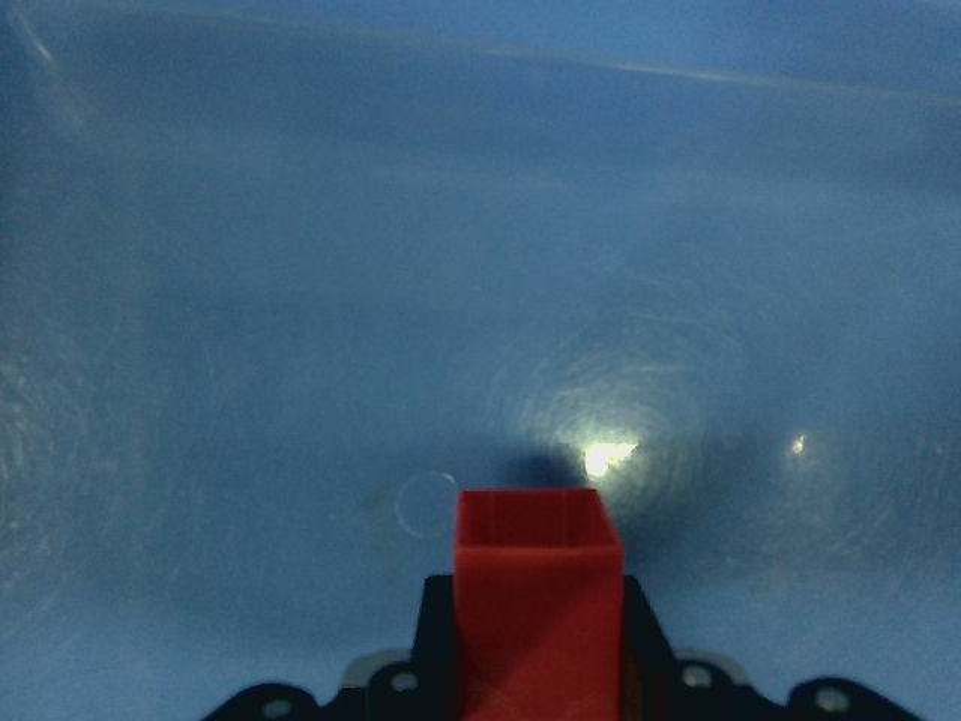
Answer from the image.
**distance left right from fingers to the block at (536, 594)? Report lengths in inches.**
Left 0.1 inches.

**up or down, end-effector frame, gripper line to the block at (536, 594), how far
Report lengths in inches.**
Up 0.6 inches.

